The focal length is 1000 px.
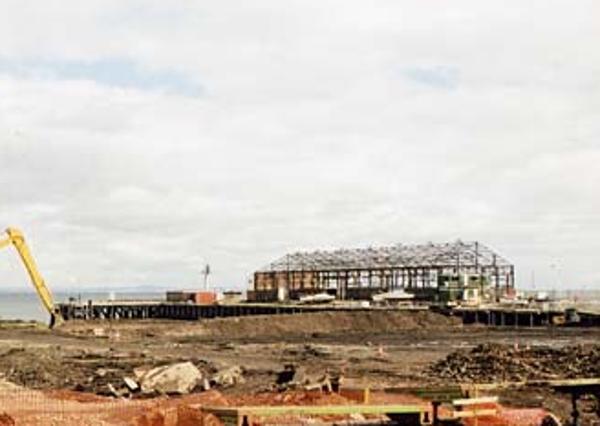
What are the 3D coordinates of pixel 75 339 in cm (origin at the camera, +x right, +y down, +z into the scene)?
(-1411, 797, 6192)

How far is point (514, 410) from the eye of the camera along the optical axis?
25.0 m

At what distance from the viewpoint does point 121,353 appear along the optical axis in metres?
47.0

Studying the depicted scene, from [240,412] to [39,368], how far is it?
25.6 meters

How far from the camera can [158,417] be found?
74.3ft

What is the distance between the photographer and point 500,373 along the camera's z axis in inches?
1343

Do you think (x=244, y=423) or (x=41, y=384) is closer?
(x=244, y=423)

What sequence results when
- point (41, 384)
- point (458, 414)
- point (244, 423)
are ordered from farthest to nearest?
1. point (41, 384)
2. point (458, 414)
3. point (244, 423)

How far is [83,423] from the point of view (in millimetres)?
22330

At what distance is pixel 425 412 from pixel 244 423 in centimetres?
356

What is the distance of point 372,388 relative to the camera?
97.2 feet

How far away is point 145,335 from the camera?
223 ft

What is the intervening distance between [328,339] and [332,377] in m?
33.6

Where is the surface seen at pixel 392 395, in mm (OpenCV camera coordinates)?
(2304, 4606, 25283)

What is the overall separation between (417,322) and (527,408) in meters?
52.8

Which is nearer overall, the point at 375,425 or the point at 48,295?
the point at 375,425

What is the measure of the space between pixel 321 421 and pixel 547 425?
5.05m

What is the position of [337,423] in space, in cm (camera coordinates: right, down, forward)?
(80, 453, 2150)

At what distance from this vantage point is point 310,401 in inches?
986

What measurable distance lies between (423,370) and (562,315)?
3893 centimetres

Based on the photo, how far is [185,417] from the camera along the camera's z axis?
2205 cm

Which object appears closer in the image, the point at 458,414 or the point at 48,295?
the point at 458,414

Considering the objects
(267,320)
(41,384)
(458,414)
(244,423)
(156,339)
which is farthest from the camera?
(267,320)
